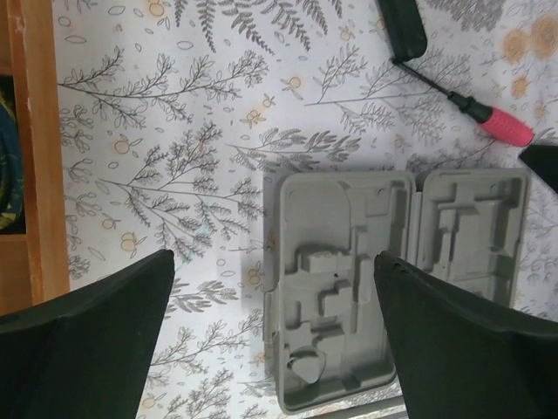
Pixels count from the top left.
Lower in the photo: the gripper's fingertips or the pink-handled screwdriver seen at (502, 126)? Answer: In the photo, the gripper's fingertips appear lower than the pink-handled screwdriver seen at (502, 126).
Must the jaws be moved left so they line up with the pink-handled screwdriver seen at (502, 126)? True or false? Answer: False.
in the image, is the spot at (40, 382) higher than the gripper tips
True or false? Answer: False.
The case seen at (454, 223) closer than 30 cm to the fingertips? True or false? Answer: True.
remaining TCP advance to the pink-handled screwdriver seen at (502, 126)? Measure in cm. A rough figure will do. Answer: 17 cm along the approach axis.
